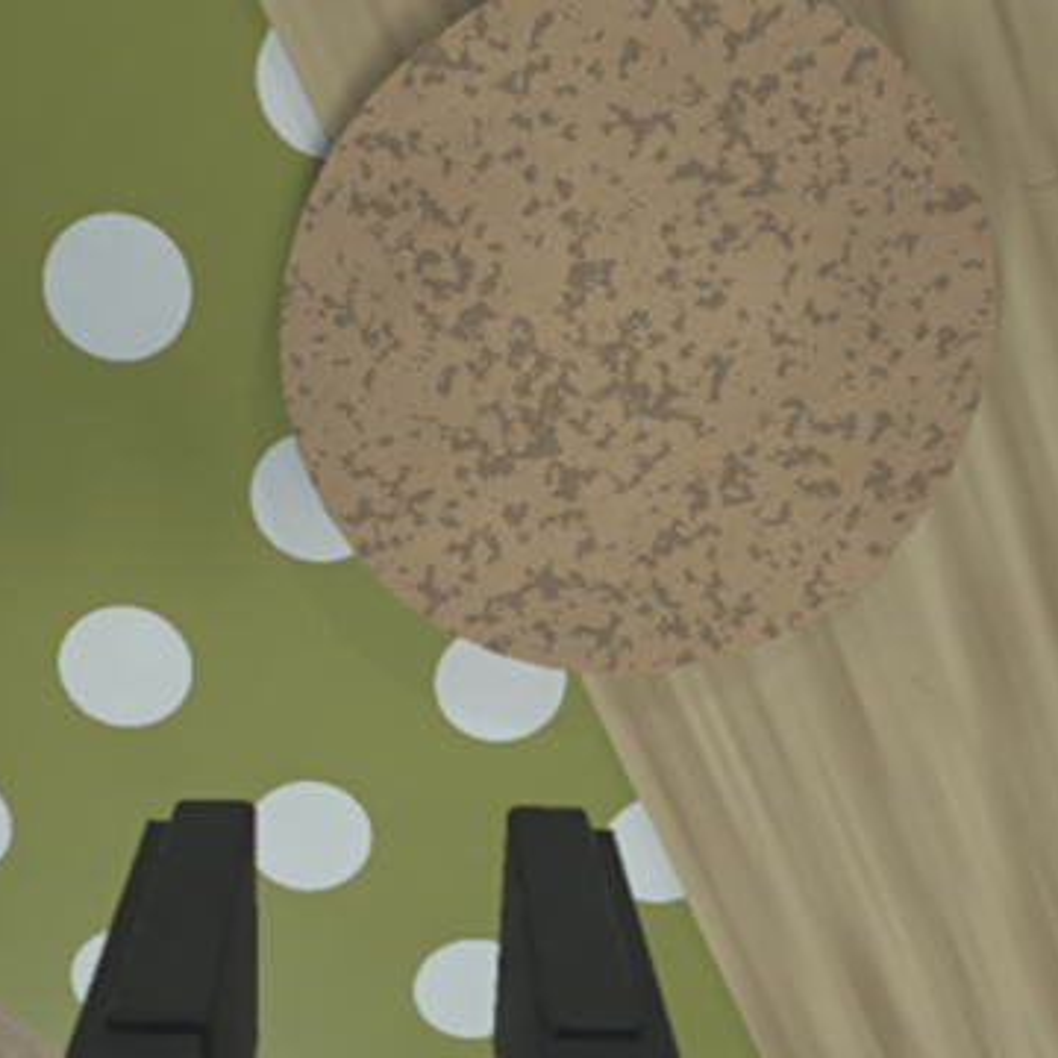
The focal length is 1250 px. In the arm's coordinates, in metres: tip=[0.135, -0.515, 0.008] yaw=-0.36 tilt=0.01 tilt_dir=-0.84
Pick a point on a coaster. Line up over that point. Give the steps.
Coaster: at (636, 324)
Going straight down, the gripper lands at: (382, 568)
Gap right in the image ≈ 0.034 m
Gap up in the image ≈ 0.040 m
Image right, in the arm's axes = (cos(yaw), sin(yaw)) = (cos(-0.36), sin(-0.36)) = (0.936, -0.352)
Image up, in the arm's axes = (-sin(yaw), cos(yaw)) = (0.352, 0.936)
Move = gap right · image right + gap up · image up = 0.034 · (0.936, -0.352) + 0.040 · (0.352, 0.936) = (0.046, 0.025) m
Target = tip + move = (0.135, -0.515) + (0.046, 0.025) = (0.181, -0.490) m
Length of the move = √(0.046² + 0.025²) = 0.052 m
Lined up already (within 0.02 m)? 0.052 ≥ 0.02, so no
